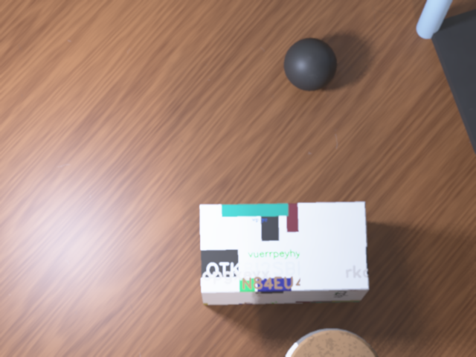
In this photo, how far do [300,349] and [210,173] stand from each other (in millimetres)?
218

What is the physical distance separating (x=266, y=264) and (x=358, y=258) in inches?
2.65

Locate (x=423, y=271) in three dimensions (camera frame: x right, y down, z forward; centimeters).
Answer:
(14.7, 7.3, 101.9)

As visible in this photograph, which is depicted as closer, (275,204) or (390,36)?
(275,204)

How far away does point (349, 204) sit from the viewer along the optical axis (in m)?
0.956

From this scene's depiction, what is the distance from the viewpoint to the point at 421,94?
105.1 centimetres

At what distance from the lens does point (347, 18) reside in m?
1.064

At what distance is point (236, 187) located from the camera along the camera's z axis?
1.033 meters

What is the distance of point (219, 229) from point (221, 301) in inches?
2.81

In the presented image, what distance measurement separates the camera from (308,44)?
1017 mm

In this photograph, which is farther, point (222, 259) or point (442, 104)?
point (442, 104)

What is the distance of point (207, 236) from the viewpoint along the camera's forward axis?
95.0cm

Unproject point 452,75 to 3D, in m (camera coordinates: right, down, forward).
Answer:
(0.173, -0.083, 1.041)

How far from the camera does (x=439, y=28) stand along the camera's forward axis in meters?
1.050

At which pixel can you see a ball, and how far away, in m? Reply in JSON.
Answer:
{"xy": [310, 64], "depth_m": 1.012}

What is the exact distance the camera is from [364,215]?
0.954m

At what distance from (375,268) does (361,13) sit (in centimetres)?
21.3

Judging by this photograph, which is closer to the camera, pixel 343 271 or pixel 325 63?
pixel 343 271
